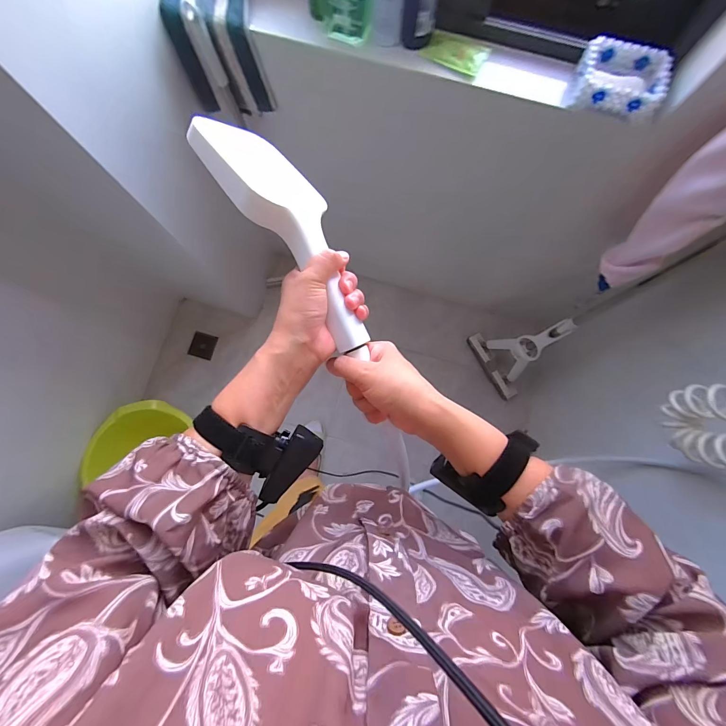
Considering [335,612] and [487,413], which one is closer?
[335,612]

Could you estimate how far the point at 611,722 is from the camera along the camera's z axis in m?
0.178

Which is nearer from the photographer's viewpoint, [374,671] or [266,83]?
[374,671]

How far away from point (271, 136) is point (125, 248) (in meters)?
0.581

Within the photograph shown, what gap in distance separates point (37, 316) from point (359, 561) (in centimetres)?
110.0

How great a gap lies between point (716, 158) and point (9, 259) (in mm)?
1342

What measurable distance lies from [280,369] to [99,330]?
1121 mm

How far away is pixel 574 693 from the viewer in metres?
0.193

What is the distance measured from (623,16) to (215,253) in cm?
125.7

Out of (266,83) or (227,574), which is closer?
(227,574)

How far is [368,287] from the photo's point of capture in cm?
126.0

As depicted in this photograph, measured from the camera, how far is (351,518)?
1.133ft

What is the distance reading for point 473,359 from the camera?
133.7 cm

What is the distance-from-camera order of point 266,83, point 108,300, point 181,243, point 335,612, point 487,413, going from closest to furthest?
point 335,612 < point 266,83 < point 108,300 < point 181,243 < point 487,413

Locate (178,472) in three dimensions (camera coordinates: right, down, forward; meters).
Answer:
(-0.136, 0.080, 0.261)

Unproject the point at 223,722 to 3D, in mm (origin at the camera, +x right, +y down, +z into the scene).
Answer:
(-59, 152, 150)

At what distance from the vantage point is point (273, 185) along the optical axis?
32.3 cm

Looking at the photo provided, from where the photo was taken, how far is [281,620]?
0.636 feet

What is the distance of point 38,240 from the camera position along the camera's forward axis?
2.806 feet

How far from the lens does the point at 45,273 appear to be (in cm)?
90.3

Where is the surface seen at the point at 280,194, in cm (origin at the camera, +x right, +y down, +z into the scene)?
(-7.5, -15.4, 32.3)

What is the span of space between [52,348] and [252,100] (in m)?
0.854

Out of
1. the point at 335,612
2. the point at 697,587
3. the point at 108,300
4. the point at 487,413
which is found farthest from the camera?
the point at 487,413
